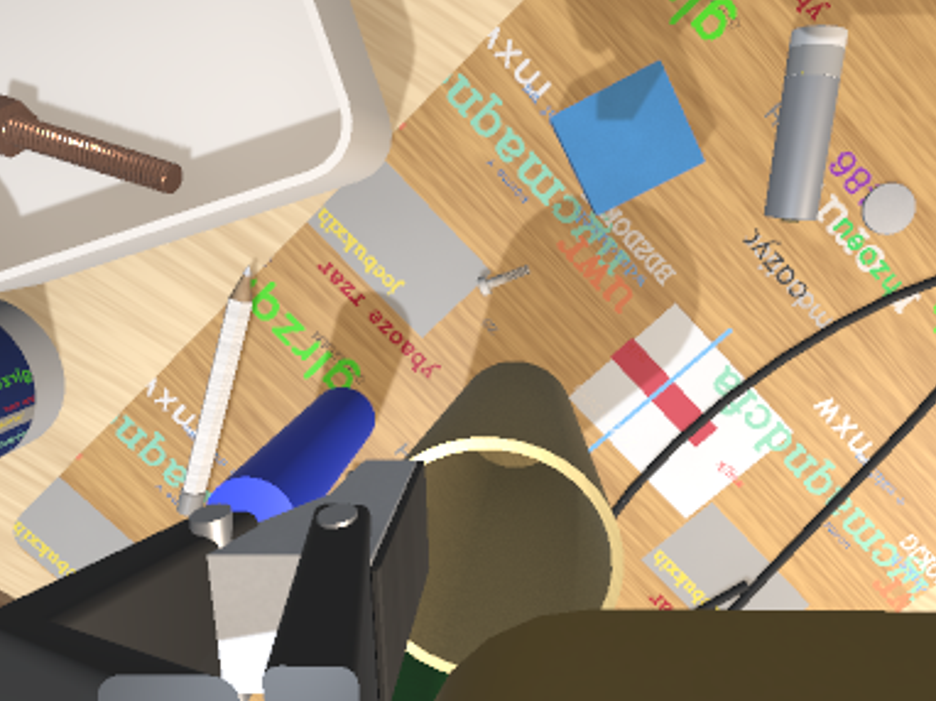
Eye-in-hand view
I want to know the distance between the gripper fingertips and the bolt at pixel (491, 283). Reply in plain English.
The fingertips are 15.7 cm from the bolt at pixel (491, 283).

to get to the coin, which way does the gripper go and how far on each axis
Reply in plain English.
I'd say 10.0 cm right, 3.9 cm up and 15.0 cm forward.

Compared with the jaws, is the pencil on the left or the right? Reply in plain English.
Hmm, left.

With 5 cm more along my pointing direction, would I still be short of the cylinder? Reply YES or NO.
YES

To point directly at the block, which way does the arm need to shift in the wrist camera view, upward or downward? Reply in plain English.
It's up.

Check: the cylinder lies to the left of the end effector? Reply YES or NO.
YES

